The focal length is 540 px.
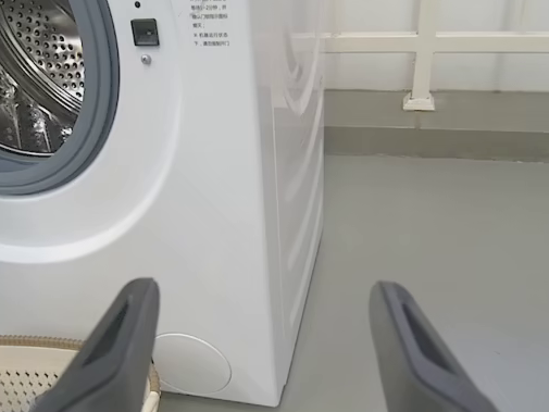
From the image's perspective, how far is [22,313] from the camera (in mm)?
618

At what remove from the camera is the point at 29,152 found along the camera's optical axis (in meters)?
0.606

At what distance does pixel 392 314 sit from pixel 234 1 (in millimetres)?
332

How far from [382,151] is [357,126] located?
0.080 metres

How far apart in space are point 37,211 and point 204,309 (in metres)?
0.204

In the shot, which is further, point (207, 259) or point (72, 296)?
point (72, 296)

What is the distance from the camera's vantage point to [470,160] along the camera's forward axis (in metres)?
1.162

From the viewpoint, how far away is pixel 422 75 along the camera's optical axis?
1.180 metres

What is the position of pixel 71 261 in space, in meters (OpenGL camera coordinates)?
(-0.215, -0.059, -0.555)

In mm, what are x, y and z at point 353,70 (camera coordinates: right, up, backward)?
(184, 321, -1290)

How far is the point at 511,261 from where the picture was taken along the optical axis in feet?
2.840

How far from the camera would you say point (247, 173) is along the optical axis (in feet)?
1.496

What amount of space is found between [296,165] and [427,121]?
66.8 centimetres

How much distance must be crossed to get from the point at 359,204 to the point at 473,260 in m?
0.244

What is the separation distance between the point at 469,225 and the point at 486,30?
1.551 ft

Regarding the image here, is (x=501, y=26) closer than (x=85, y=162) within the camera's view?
No

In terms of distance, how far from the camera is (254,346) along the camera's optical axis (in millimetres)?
568

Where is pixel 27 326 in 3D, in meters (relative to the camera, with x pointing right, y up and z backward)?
(-0.296, -0.145, -0.627)

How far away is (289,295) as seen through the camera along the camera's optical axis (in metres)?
0.633

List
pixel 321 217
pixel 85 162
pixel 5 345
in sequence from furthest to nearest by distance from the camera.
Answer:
pixel 321 217 → pixel 5 345 → pixel 85 162

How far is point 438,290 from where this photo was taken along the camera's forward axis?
2.665 ft

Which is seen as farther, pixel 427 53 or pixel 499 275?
pixel 427 53

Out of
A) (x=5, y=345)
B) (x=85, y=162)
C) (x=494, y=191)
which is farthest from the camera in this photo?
(x=494, y=191)
